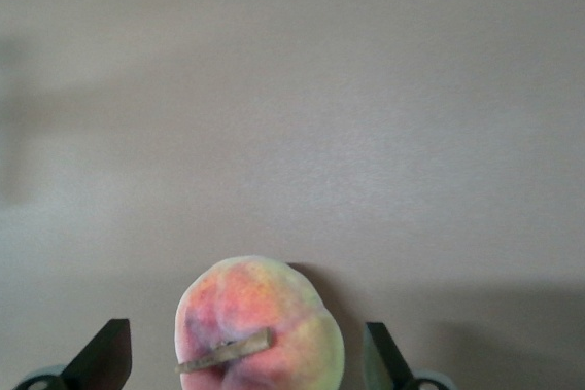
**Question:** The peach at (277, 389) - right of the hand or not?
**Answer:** Yes.

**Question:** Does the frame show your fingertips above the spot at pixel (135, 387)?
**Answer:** Yes.

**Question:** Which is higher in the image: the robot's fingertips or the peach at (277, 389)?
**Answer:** The robot's fingertips are higher in the image.

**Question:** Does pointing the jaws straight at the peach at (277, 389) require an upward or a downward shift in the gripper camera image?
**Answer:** It has to go down to point at the peach at (277, 389).

